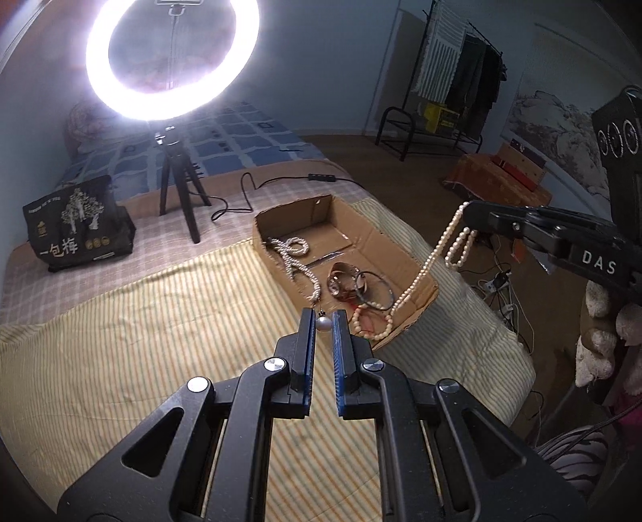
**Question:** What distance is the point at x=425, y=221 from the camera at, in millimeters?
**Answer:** Roughly 1217 mm.

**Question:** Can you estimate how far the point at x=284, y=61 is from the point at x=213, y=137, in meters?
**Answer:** Roughly 1.036 m.

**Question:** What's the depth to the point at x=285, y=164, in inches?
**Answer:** Roughly 25.6 in.

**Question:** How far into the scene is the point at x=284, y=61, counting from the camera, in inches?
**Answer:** Roughly 51.7 in.

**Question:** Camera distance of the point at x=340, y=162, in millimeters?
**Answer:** Roughly 1559 mm.

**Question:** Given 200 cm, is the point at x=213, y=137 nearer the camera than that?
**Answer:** Yes.

